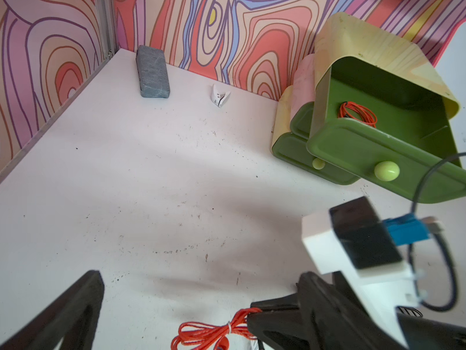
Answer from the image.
[request] Straight-line distance, gripper fingertips to the round knob near <387, 170>, in mm? A rough figure will do.
[reply] Approximately 273 mm
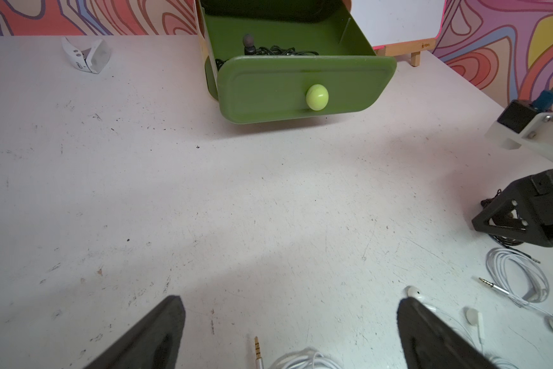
[request] Straight-line distance, gripper fingertips to the round light-green knob near <316, 97>, in mm? A rough figure will do.
[reply] Approximately 186 mm
